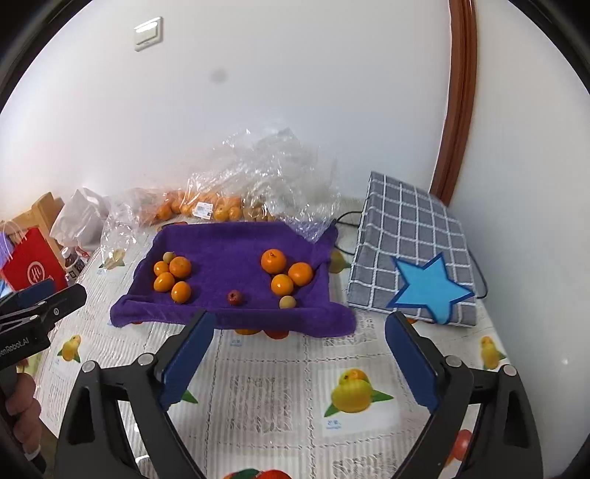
* **more remote of the blue star at (431,286) and the purple towel at (229,243):** purple towel
* **distance camera to the pale yellow fruit at (287,302) (mm):** 321
* **farther item, the small red fruit at (234,297) vs pixel (409,92):** pixel (409,92)
